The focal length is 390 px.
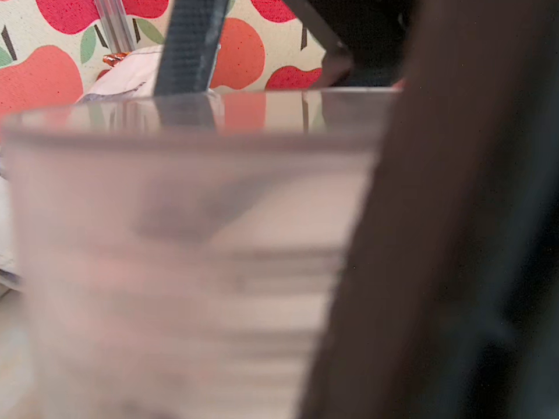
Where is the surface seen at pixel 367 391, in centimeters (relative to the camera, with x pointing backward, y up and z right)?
(-4.4, -1.8, 1.0)

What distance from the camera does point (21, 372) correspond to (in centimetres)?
36.6

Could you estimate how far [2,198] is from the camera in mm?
432

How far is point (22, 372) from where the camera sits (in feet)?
1.20

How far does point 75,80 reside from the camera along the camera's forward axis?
2.273ft

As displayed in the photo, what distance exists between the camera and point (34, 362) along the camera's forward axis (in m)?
0.36

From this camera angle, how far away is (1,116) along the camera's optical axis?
0.59 metres

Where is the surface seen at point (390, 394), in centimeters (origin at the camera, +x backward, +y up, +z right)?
(-4.3, -1.9, 1.2)

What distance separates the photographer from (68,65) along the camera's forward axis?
0.68 metres

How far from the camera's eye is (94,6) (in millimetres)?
700
